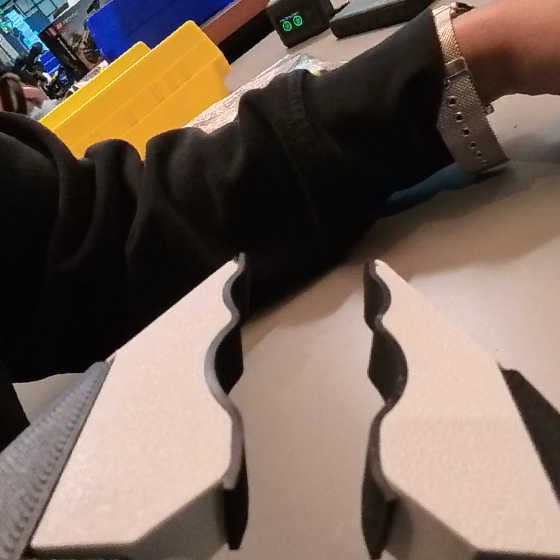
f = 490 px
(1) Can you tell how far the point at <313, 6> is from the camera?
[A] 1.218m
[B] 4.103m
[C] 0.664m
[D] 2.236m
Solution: C
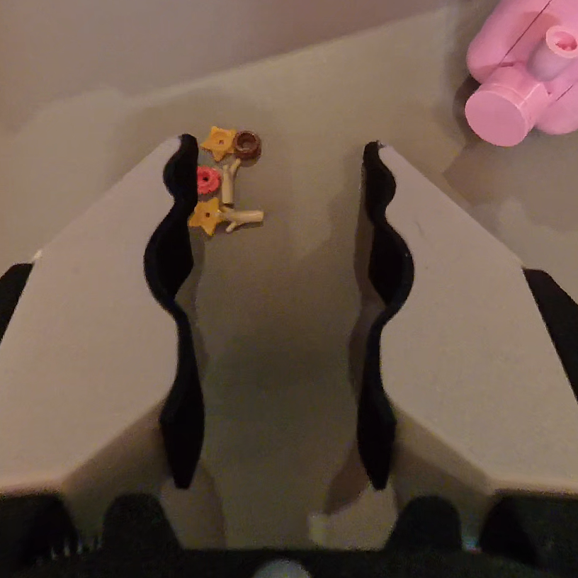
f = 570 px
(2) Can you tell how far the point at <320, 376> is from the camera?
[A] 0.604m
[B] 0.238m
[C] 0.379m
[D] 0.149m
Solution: D
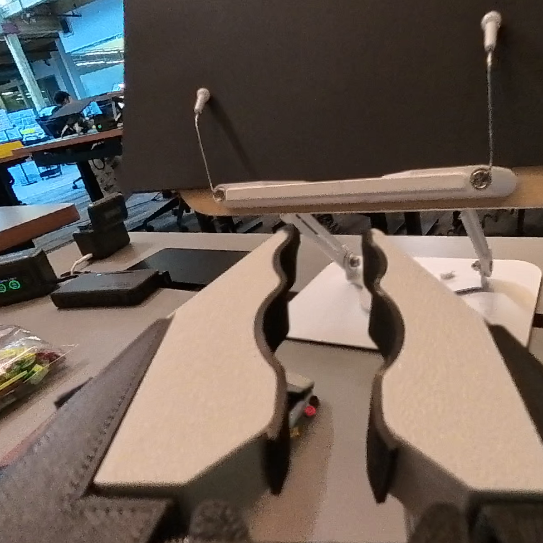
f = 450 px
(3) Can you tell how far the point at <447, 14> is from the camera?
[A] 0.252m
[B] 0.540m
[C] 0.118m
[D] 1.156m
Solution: A
